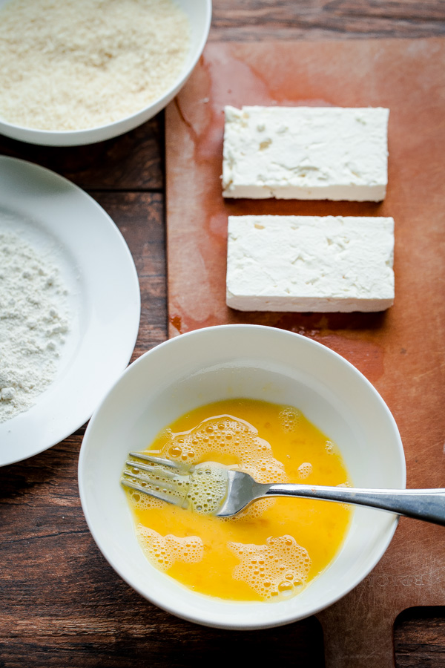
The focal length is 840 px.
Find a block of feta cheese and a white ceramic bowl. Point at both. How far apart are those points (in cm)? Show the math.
Block of feta cheese: pixel (305, 154), depth ≈ 46.6 cm
White ceramic bowl: pixel (219, 380), depth ≈ 42.8 cm
Gap across the image ≈ 13.2 cm
Depth gap = 46.6 − 42.8 = 3.8 cm
Total distance = √(gap across the image² + depth gap²) = √(13.2² + 3.8²) = 13.7 cm
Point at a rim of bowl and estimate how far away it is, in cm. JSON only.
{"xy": [247, 622], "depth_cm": 37.3}
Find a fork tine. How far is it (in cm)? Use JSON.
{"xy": [153, 482], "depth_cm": 41.0}
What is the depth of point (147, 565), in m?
0.40
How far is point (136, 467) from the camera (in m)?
0.41
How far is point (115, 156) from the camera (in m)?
0.48
